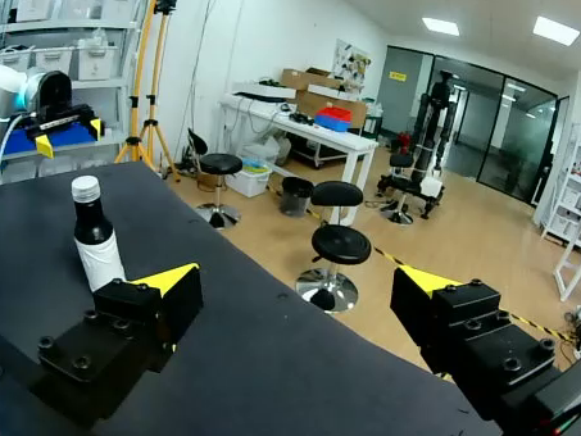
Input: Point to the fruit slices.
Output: No fruit slices in this image
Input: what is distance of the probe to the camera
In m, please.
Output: Probe not visible
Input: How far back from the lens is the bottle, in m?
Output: 0.29
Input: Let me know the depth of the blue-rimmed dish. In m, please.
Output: No blue-rimmed dish visible
